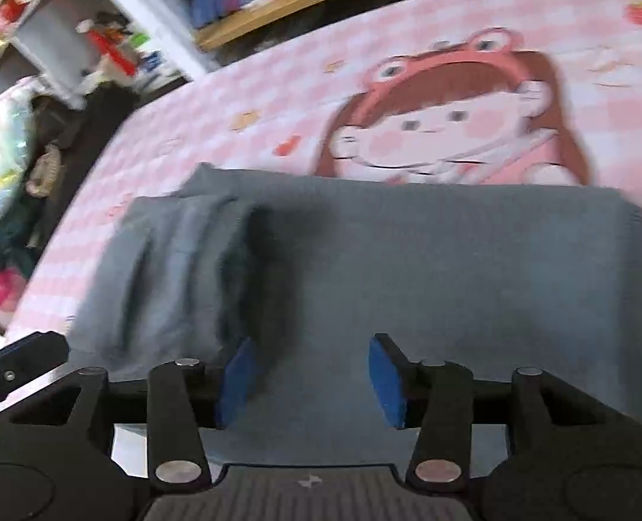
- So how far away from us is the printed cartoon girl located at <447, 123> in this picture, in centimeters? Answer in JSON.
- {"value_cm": 28.8}
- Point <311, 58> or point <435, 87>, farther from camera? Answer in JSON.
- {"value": "point <311, 58>"}
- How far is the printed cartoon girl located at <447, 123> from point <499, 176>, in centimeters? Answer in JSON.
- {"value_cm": 6.6}
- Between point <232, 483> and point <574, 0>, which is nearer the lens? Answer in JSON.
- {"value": "point <232, 483>"}
